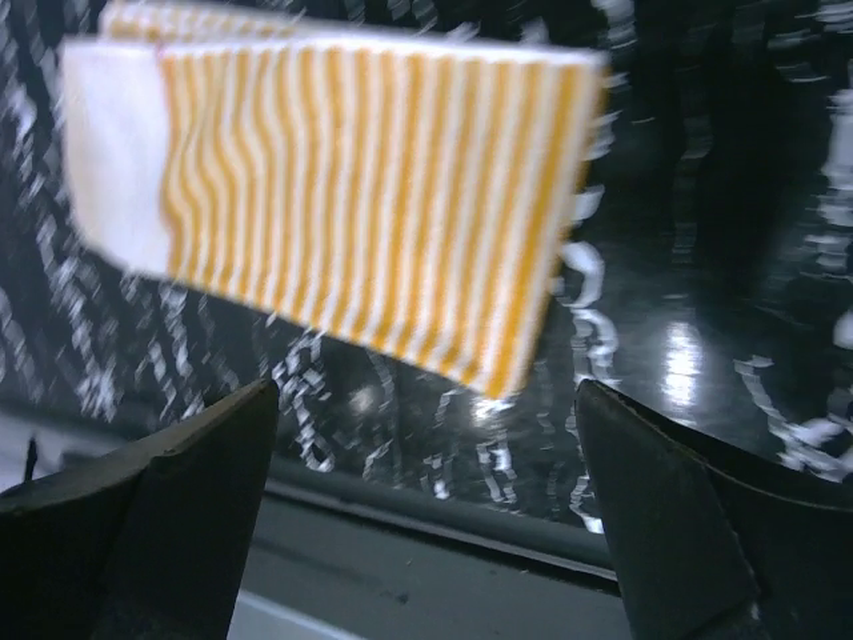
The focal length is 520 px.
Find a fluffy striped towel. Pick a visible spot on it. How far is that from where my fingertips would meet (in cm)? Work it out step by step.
Where the fingertips would meet: pixel (425, 393), depth ≈ 14.9 cm
Fluffy striped towel: pixel (365, 187), depth ≈ 30.2 cm
Forward = object depth - fingertip depth = 30.2 - 14.9 = 15.3 cm
Right of the fingertips ≈ -3.6 cm
Down from the fingertips ≈ -9.9 cm
Total distance = sqrt(forward^2 + right^2 + down^2) = sqrt(15.3^2 + (-3.6)^2 + (-9.9)^2) = 18.6 cm
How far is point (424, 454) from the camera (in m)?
0.364
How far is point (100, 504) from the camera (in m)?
0.070
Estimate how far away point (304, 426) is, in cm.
40.7
